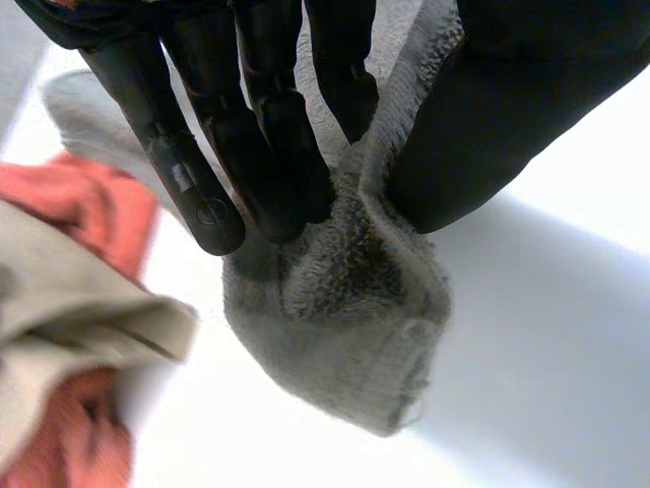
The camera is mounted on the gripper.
Input: Let me check the distance from the spot at 45,216 to the orange cloth near 71,203. Use a full sentence.
Output: The segment joining the spot at 45,216 and the orange cloth near 71,203 has a length of 2.0 cm.
Input: From the camera, how far is the orange cloth near 71,203? Use a full sentence.
Output: The orange cloth near 71,203 sits 30.2 cm from the camera.
Input: camera to the spot at 184,384 distance pls
Use a full sentence.
Output: The spot at 184,384 appears at a camera distance of 23.3 cm.
Input: How much farther than the spot at 173,399 is the spot at 84,200 from the camera? Use a full sentence.
Output: Seen from the camera, the spot at 84,200 lies further off than the spot at 173,399 by about 7.0 cm.
Input: What's the distance from my viewpoint to the spot at 24,290? Use a full sentence.
Output: The spot at 24,290 is at a depth of 20.9 cm.
Input: What's the z-distance of the spot at 56,431 from the camera? Use a full sentence.
Output: The range from the camera to the spot at 56,431 is 22.7 cm.
